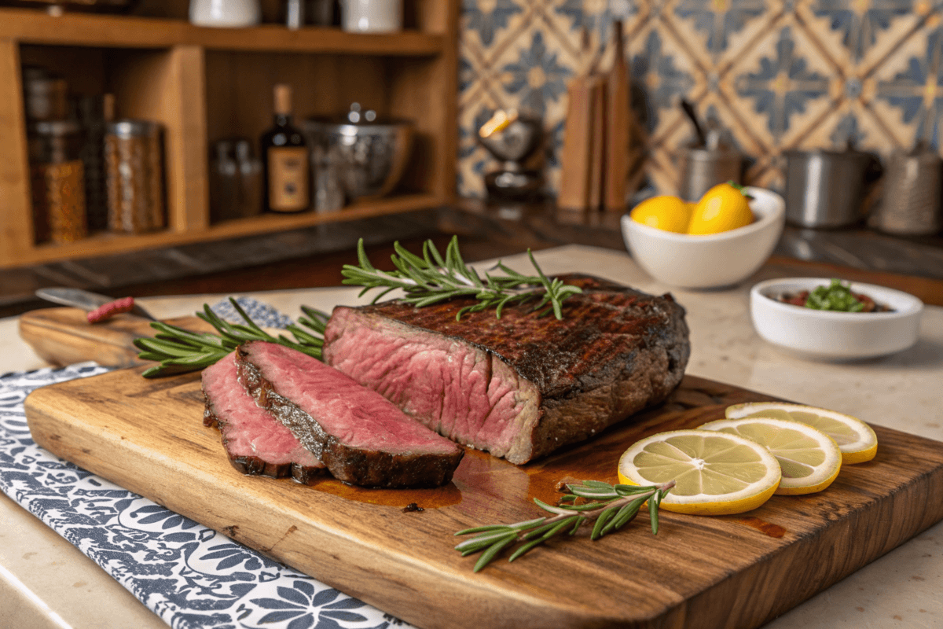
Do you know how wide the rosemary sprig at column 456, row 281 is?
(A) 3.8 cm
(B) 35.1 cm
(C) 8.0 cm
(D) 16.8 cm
A
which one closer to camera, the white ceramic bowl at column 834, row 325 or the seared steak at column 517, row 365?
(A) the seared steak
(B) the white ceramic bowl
A
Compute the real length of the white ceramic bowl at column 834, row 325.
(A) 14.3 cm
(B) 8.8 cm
B
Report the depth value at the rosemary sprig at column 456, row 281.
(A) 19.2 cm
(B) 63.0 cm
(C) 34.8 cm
B
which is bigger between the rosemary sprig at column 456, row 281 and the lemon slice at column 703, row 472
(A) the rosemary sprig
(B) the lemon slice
A
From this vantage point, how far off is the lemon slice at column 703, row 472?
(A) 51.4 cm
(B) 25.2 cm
A
